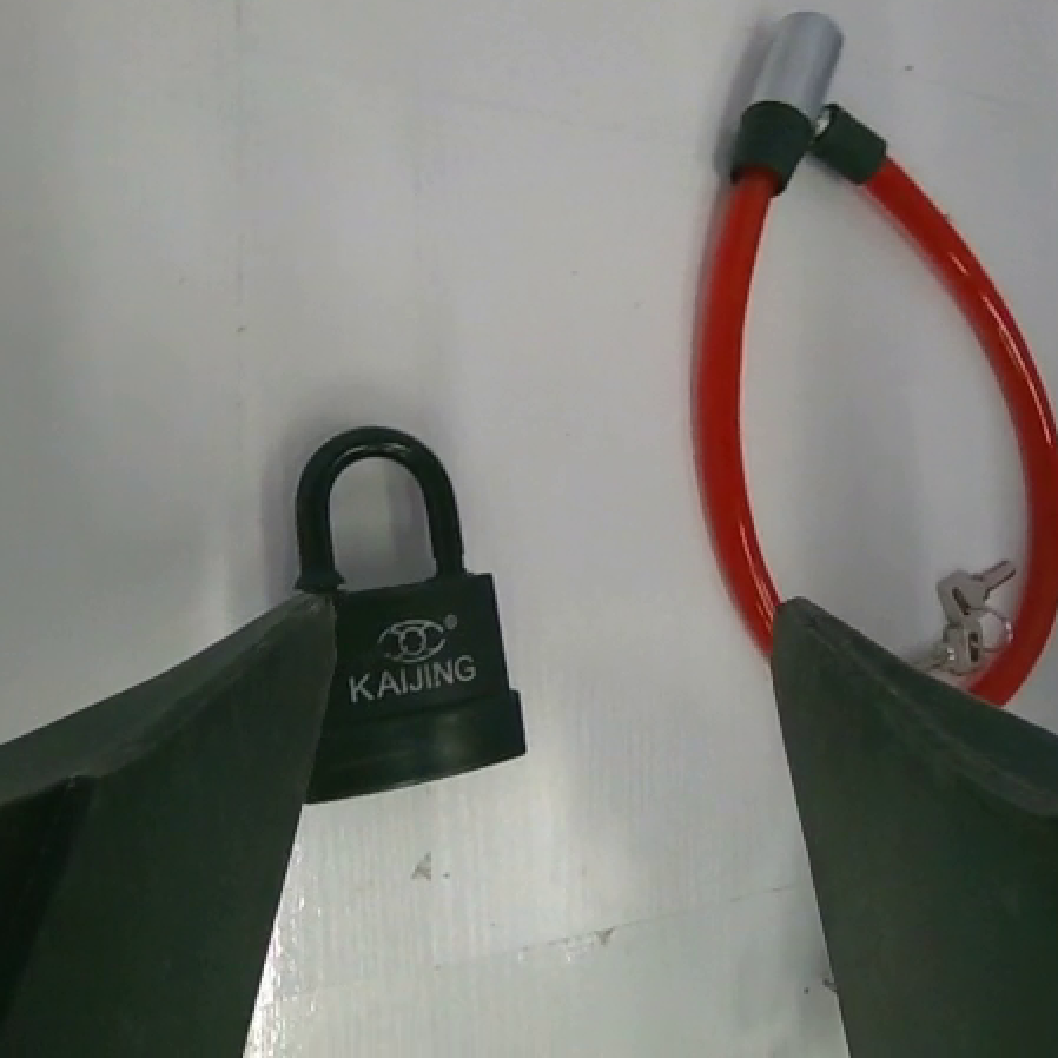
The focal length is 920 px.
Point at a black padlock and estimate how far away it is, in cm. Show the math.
Position in the image: (420, 710)
Opposite edges: (360, 431), (418, 782)
Span in the image = sqrt((418 - 360)**2 + (782 - 431)**2) = 356 px
Physical span ~ 8.7 cm
Depth = focal length * physical span / span in the image = 920 * 8.7 / 356 = 22.5 cm
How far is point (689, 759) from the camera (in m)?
0.282
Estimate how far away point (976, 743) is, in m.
0.089
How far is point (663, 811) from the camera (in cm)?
27.7
